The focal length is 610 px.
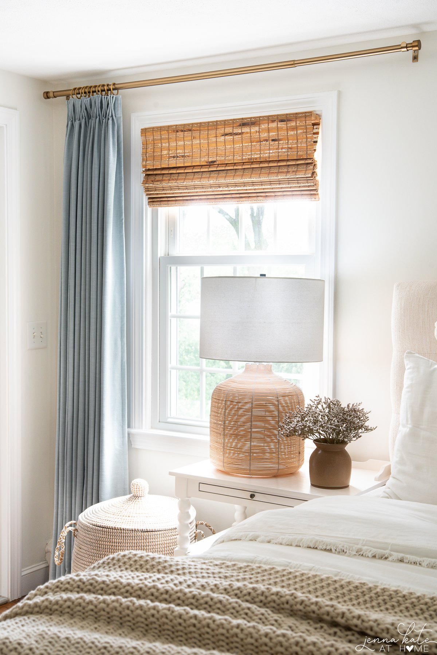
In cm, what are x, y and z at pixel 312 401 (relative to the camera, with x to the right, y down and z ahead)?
(36, 28, 235)

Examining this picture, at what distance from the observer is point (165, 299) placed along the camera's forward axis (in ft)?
10.3

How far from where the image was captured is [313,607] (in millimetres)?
965

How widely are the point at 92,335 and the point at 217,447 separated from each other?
0.99m

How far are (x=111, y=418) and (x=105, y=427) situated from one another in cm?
6

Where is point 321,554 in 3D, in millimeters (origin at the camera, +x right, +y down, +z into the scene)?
(211, 467, 1260)

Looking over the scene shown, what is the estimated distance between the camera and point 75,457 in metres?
3.14

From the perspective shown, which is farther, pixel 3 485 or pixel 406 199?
pixel 3 485

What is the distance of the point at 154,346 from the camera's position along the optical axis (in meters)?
3.15

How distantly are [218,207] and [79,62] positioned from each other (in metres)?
0.97

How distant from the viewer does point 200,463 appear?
2596 mm

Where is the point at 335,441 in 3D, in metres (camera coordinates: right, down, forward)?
(0.42, 0.41, 2.23)

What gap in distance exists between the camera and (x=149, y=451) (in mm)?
3158

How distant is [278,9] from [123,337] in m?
1.63

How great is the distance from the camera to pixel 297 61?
2611 mm

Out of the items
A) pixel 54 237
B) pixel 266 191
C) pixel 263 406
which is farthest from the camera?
pixel 54 237

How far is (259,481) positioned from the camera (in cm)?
233

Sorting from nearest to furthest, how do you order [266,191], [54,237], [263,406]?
[263,406]
[266,191]
[54,237]

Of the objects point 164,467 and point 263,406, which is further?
point 164,467

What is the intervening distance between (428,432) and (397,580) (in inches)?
27.5

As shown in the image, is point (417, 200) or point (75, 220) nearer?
point (417, 200)

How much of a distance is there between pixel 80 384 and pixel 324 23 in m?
2.00

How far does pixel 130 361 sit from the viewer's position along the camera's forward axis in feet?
10.4
